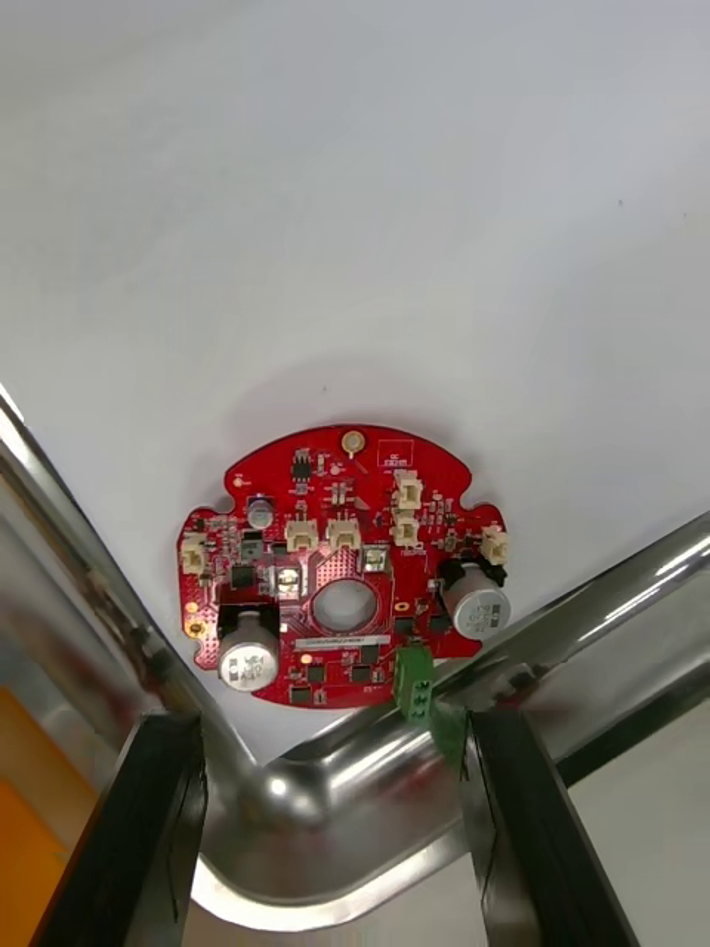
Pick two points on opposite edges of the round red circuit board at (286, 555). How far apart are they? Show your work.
Physical size: about 7.2 cm
Opposite edges: (181, 535), (435, 585)
Size in pixels = sqrt((435 - 181)^2 + (585 - 535)^2) = 259 px
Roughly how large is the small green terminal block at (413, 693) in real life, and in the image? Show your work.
Physical size: about 2.1 cm
Opposite edges: (413, 645), (413, 721)
Size in pixels = 721 - 645 = 76 px
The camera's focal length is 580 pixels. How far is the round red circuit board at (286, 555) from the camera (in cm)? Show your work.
Distance = focal length * physical size / size in pixels = 580 * 7.2 / 259 = 16.1 cm
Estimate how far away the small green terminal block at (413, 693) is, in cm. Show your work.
Distance = focal length * physical size / size in pixels = 580 * 2.1 / 76 = 16.0 cm
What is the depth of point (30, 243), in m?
0.14
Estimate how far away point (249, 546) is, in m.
0.15
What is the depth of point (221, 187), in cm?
14.9
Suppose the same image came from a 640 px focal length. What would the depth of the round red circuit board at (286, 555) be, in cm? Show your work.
Distance = focal length * physical size / size in pixels = 640 * 7.2 / 259 = 17.8 cm
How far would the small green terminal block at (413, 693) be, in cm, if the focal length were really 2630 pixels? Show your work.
Distance = focal length * physical size / size in pixels = 2630 * 2.1 / 76 = 72.7 cm
